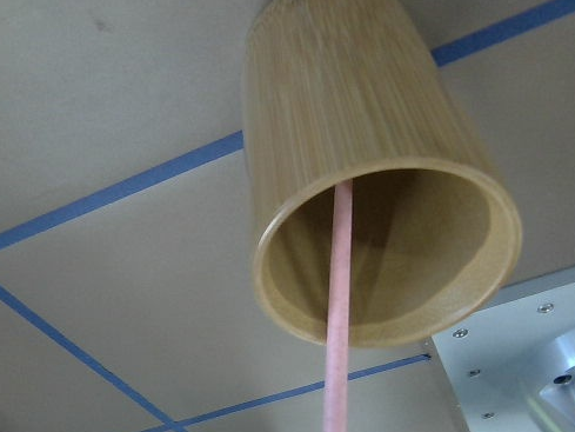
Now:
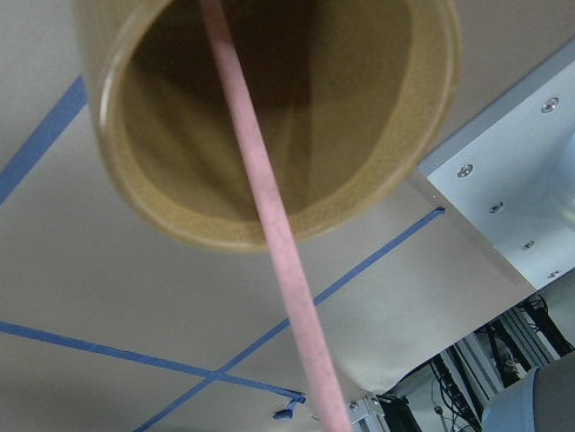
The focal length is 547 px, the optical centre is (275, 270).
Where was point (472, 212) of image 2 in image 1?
[452, 369]
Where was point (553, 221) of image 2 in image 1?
[516, 403]
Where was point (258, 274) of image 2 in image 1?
[255, 351]
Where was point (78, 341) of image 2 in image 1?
[76, 348]
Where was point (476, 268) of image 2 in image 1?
[436, 419]
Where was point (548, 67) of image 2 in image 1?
[554, 278]
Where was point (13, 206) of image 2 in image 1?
[93, 219]
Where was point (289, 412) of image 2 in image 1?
out of view
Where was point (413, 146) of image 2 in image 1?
[454, 313]
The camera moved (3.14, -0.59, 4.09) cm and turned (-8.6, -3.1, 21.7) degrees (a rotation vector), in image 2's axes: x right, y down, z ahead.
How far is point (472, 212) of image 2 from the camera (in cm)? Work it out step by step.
Same point in image 1: (452, 369)
Lens distortion: small
With the camera's turn undone = (452, 369) rotated by (8.6, 3.1, -21.7) degrees = (493, 210)
Shift in x = 493 − 472 = 21 px
Pixels from centre = 493 − 275 = 218 px
Depth = (focal length × move right − pixels from centre × move ahead) ÷ shift = (547 × 3.14 − 218 × 4.09) ÷ 21 = (1717.58 − 891.62) ÷ 21 = 825.96 ÷ 21 = 39.3 cm
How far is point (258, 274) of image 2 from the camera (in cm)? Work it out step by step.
Same point in image 1: (255, 351)
Lens distortion: small
With the camera's turn undone = (255, 351) rotated by (8.6, 3.1, -21.7) degrees = (300, 266)
Shift in x = 300 − 258 = 42 px
Pixels from centre = 300 − 275 = 25 px
Depth = (focal length × move right − pixels from centre × move ahead) ÷ shift = (547 × 3.14 − 25 × 4.09) ÷ 42 = (1717.58 − 102.25) ÷ 42 = 1615.33 ÷ 42 = 38.5 cm
